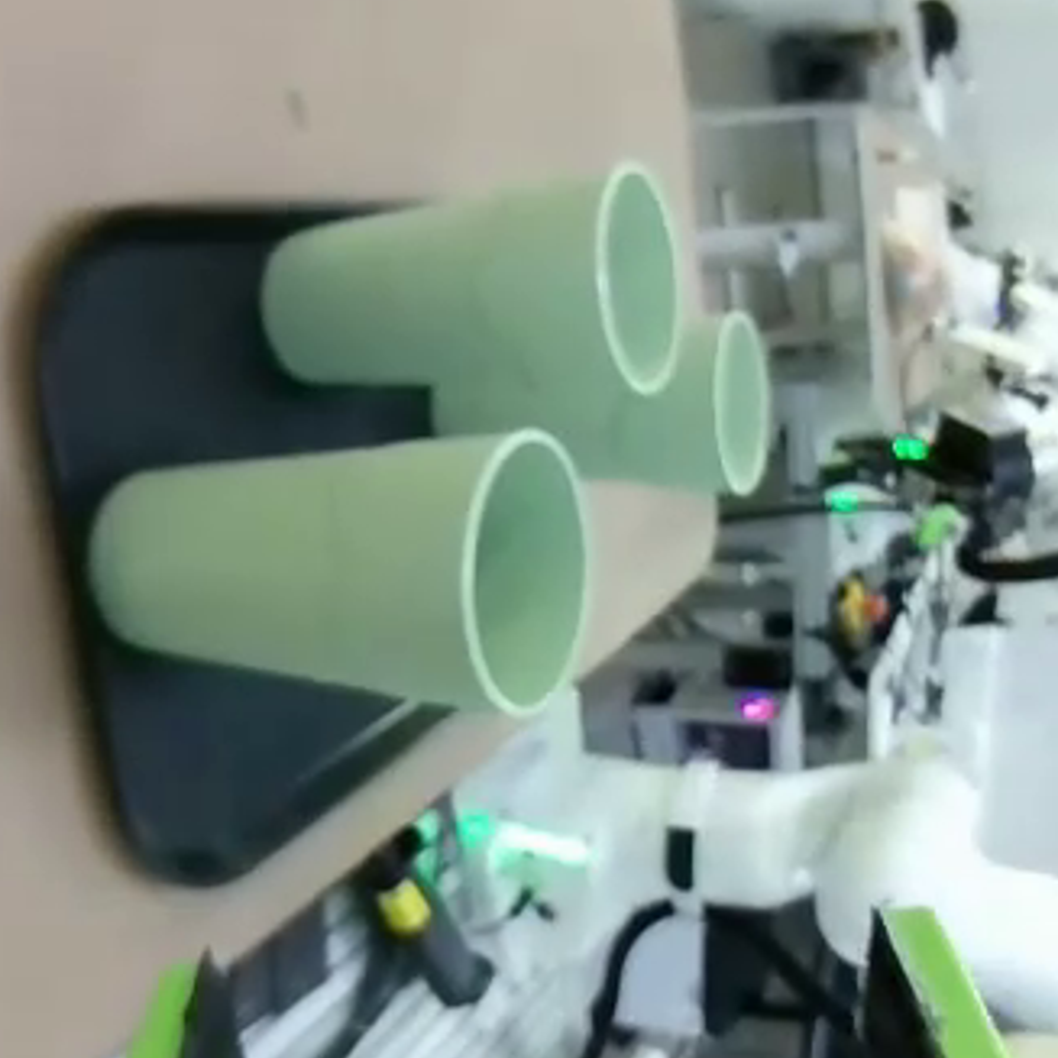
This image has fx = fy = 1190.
Q: Looking at this image, is the cup at [422, 567] narrow enough for a gripper whose fingers open to 15 cm? Reply YES or NO.
A: YES.
Q: Which horizontal direction in the frame leads the cup at [422, 567] to the black tray at [156, 367]?
A: Left.
Q: To bring the black tray at [156, 367] over to the cup at [422, 567], does the robot need to move it down or up in the image?
A: Down.
